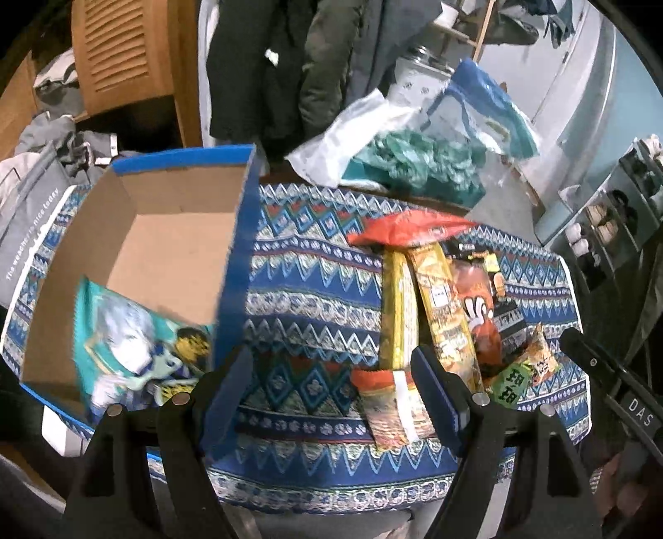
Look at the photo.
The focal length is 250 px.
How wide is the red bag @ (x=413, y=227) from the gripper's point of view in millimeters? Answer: 44
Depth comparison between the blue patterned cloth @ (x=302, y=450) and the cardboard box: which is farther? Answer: cardboard box
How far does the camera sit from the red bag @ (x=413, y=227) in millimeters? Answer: 278
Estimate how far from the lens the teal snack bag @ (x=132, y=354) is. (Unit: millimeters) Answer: 126
